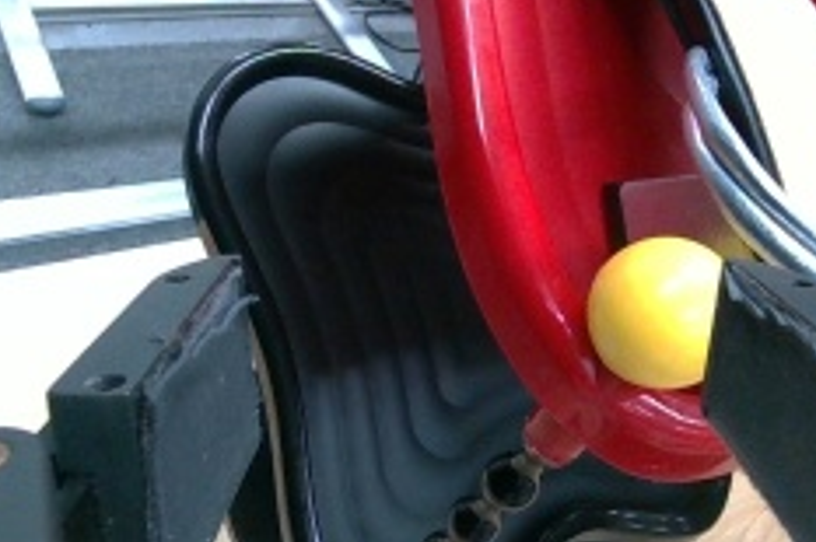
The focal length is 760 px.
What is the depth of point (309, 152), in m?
0.365
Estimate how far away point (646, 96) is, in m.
0.203
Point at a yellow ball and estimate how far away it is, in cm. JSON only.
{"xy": [653, 295], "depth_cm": 14.7}
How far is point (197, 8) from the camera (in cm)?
177.4
